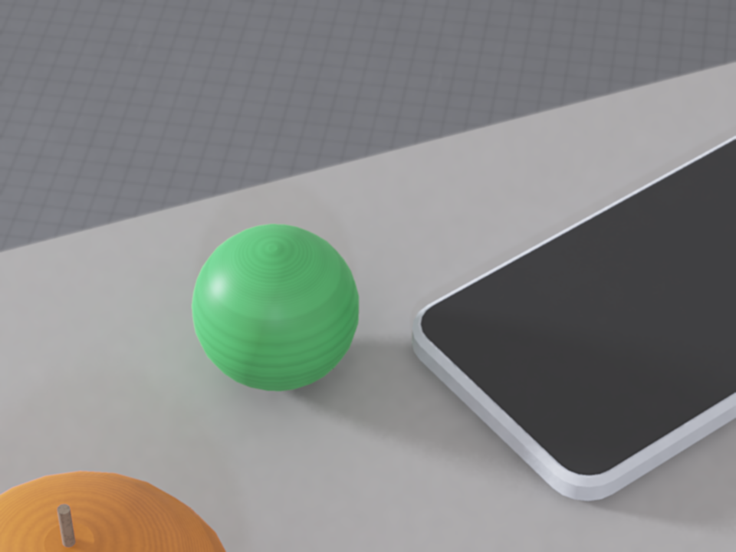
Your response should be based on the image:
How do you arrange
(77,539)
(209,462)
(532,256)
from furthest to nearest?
(532,256) → (209,462) → (77,539)

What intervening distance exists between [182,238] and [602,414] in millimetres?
124

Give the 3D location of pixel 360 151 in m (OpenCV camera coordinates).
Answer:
(-0.007, -0.120, 2.158)

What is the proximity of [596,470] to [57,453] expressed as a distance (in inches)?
4.97

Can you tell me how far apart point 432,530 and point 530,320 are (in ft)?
0.209

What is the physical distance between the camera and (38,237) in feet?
6.816

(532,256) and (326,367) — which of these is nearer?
(326,367)

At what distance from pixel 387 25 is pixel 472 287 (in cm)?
175.9

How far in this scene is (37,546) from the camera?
43.0 cm

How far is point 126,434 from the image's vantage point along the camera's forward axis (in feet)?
1.743

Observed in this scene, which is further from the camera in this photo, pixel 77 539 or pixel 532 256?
pixel 532 256

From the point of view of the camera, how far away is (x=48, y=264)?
57.1cm

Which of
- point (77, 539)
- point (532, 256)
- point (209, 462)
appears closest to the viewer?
point (77, 539)

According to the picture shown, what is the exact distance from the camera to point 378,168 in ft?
1.956

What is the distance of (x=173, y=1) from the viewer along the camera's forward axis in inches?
91.43

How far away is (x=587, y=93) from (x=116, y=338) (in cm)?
169.8

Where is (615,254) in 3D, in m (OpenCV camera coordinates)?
(0.062, -0.005, 0.561)

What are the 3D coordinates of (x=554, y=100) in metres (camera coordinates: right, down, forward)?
(0.185, -0.173, 2.209)

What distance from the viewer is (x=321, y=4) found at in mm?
2318

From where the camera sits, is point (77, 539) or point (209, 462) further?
point (209, 462)

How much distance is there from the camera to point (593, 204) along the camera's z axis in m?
0.586

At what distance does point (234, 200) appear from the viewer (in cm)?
58.8

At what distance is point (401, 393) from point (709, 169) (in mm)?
108
